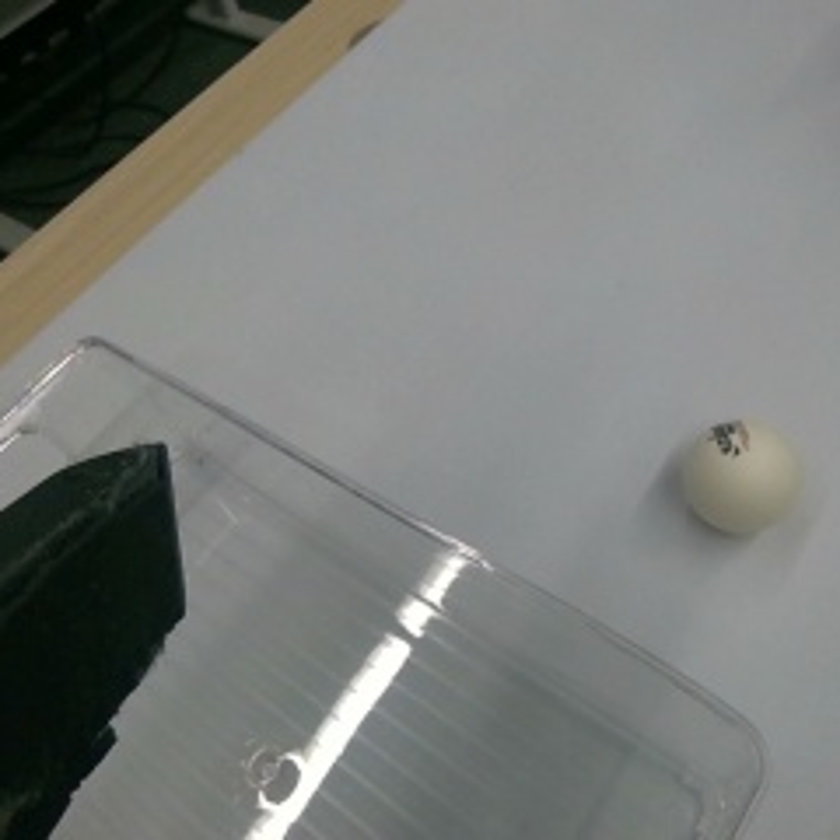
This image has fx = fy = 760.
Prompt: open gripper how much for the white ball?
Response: About 3.6 cm

